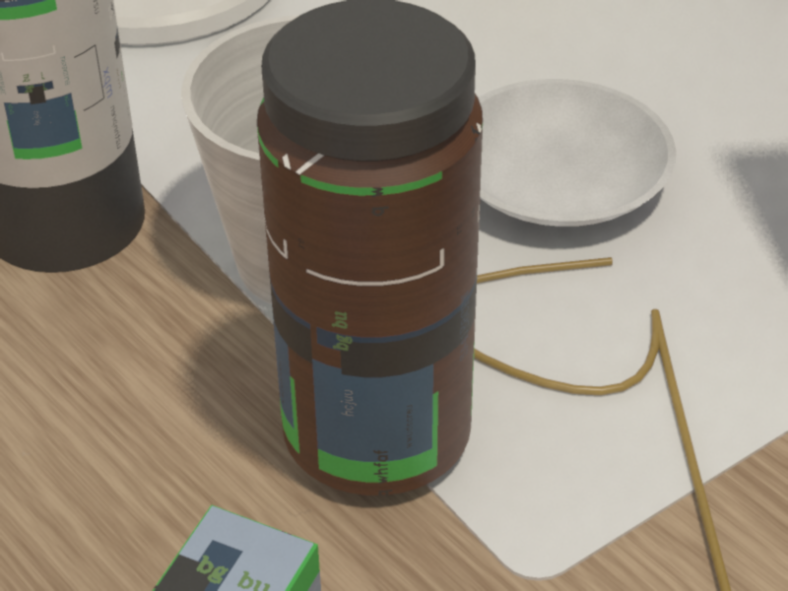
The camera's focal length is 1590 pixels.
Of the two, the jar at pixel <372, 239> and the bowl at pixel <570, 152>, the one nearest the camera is the jar.
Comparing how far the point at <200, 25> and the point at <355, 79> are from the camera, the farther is the point at <200, 25>.
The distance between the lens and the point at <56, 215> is 21.9 inches.
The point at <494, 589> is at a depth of 18.6 inches.
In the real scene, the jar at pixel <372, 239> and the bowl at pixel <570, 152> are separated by 8.4 inches, point to point.
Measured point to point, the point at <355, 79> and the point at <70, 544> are 7.0 inches apart.
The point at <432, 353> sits 17.8 inches from the camera.
